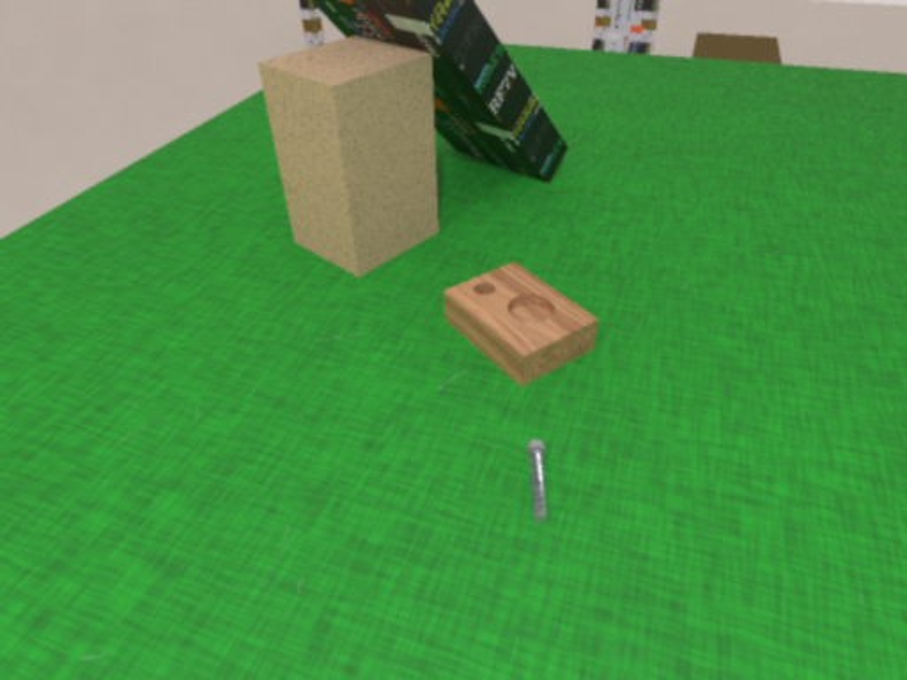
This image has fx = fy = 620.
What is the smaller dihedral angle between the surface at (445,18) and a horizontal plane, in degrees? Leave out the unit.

90

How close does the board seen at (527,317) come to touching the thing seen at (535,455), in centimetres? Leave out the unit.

4

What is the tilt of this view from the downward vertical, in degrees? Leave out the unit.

50

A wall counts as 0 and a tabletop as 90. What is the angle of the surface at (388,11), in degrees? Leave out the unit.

43

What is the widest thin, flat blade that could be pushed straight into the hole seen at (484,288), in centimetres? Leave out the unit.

1

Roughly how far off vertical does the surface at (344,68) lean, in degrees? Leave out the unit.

90

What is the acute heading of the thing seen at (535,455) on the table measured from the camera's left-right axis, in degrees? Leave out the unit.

87

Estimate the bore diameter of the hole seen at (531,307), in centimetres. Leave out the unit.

2

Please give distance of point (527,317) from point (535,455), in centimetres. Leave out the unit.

8

